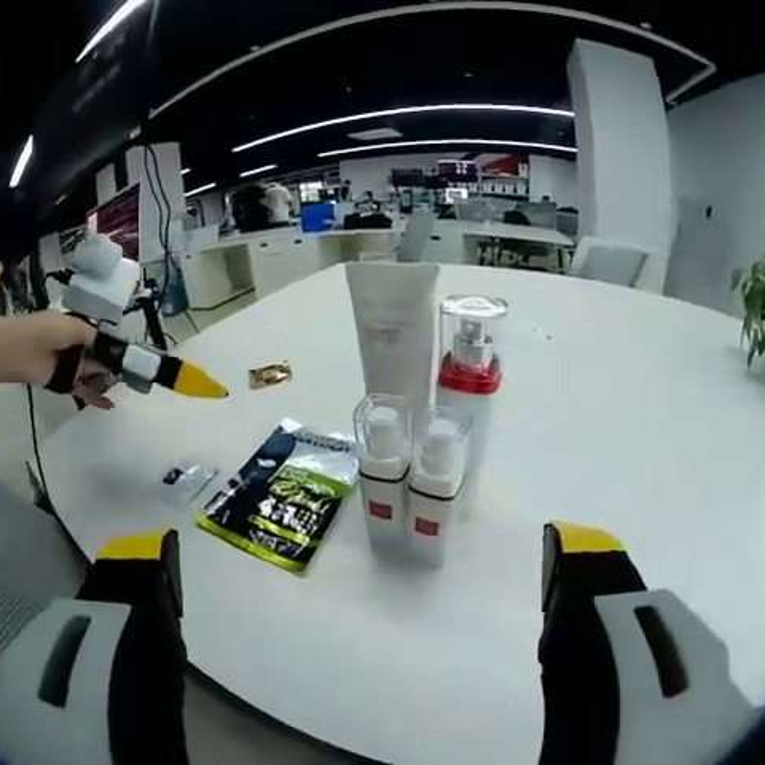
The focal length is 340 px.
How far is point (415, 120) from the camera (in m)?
4.457
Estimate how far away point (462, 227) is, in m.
2.409
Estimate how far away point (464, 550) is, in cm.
22.1
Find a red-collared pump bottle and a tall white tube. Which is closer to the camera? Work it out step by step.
Red-collared pump bottle: pixel (469, 364), depth ≈ 18.9 cm
Tall white tube: pixel (391, 338), depth ≈ 21.4 cm
Compare the depths: 18.9 < 21.4
Closer to the camera: red-collared pump bottle
